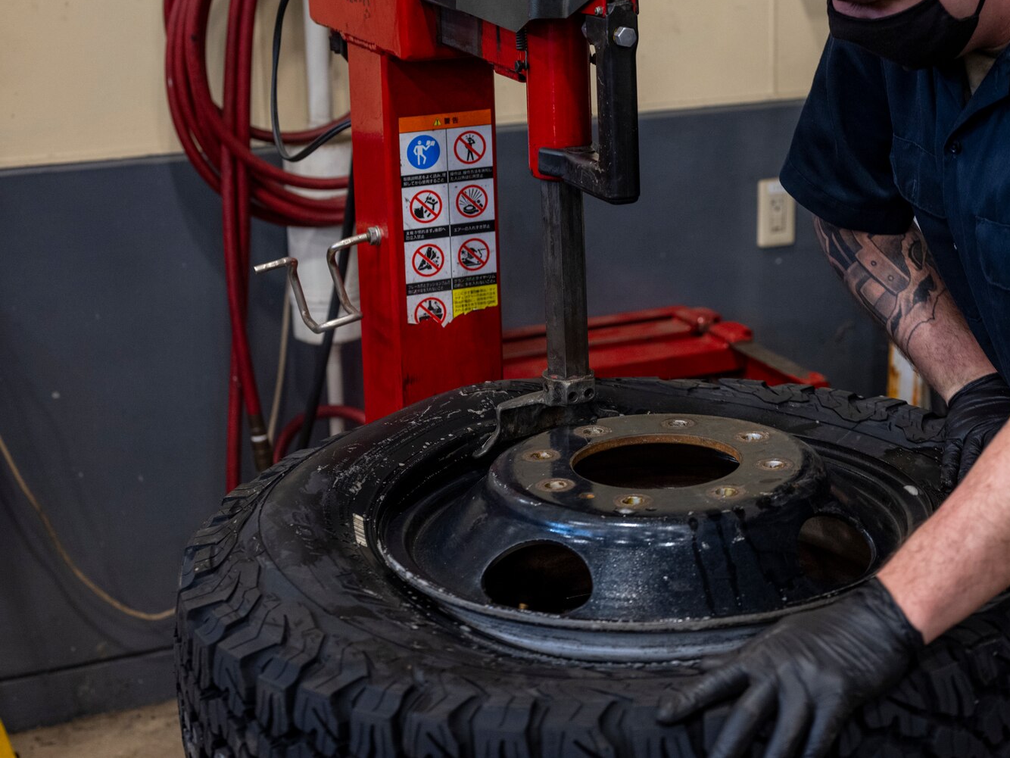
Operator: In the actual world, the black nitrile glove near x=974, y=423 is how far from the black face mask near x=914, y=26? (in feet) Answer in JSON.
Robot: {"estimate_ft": 1.5}
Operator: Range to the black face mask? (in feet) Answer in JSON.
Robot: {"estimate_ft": 7.3}
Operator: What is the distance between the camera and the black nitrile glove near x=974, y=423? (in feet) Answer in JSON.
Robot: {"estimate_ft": 7.9}
